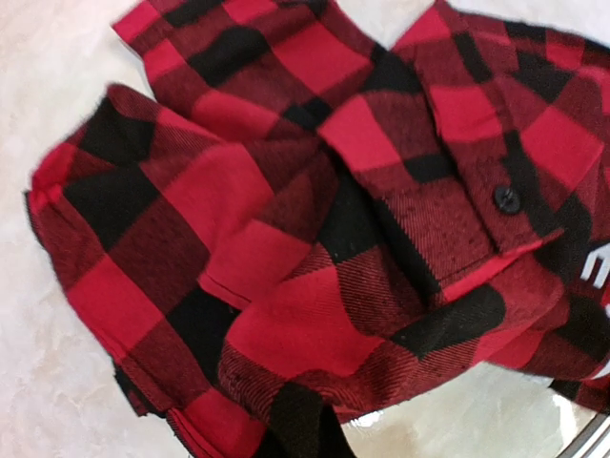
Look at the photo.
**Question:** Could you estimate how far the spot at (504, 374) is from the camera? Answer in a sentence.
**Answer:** The camera is separated from the spot at (504, 374) by 144 mm.

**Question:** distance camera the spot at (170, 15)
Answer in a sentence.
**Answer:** Measured from the camera, the spot at (170, 15) is 157 mm away.

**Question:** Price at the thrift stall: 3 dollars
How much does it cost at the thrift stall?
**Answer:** 3 dollars

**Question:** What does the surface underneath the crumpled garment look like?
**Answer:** It is a pale, shiny surface with a faint mottled, marble-like look.

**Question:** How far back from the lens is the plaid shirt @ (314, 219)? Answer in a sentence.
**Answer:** As far as I can tell, the plaid shirt @ (314, 219) is 124 mm from the camera.

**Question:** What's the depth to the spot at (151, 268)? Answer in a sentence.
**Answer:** The distance between the lens and the spot at (151, 268) is 130 mm.

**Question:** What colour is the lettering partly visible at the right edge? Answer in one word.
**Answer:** White

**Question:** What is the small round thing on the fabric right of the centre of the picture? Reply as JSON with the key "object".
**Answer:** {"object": "button"}

